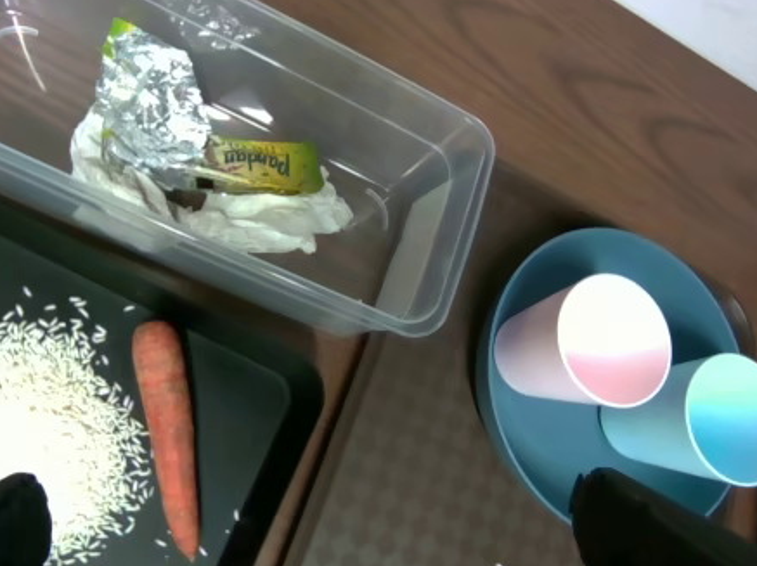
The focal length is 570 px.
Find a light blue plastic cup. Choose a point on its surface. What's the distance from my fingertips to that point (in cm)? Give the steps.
Where the fingertips would meet: pixel (301, 501), depth ≈ 9.5 cm
Light blue plastic cup: pixel (709, 431), depth ≈ 35.9 cm
Ahead = object depth − fingertip depth = 35.9 − 9.5 = 26.4 cm
Right of the fingertips ≈ 26.0 cm
Down from the fingertips ≈ 5.0 cm
Straight-line distance = √(ahead² + right² + down²) = √(26.4² + 26.0² + 5.0²) = 37.4 cm
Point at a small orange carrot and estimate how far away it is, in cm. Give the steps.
Position in the image: (158, 353)
Opposite edges: (152, 322), (192, 559)
Size in pixels = √((192 − 152)² + (559 − 322)²) = 240 px
Actual size ≈ 13.2 cm
Distance = focal length × actual size / size in pixels = 570 × 13.2 / 240 = 31.4 cm
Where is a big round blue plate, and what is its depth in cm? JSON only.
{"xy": [548, 433], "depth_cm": 38.8}
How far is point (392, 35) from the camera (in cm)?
42.6
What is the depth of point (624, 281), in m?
0.322
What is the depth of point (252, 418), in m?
0.341
